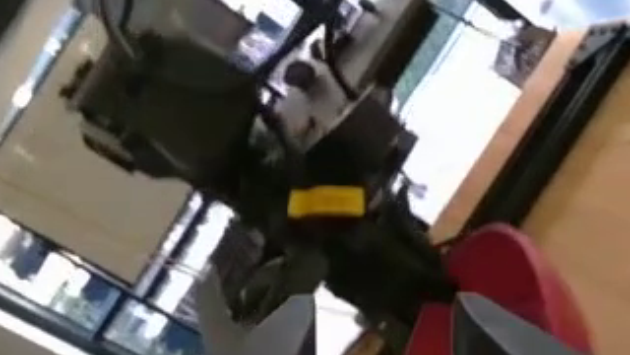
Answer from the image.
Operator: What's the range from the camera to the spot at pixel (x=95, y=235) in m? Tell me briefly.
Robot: About 3.27 m from the camera.
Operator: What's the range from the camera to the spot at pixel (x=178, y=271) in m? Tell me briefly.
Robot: About 3.39 m from the camera.
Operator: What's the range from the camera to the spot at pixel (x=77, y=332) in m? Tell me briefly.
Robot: About 3.56 m from the camera.
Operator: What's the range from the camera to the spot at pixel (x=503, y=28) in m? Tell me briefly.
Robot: About 2.76 m from the camera.
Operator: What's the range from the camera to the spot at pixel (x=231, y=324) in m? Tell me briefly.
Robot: About 1.16 m from the camera.
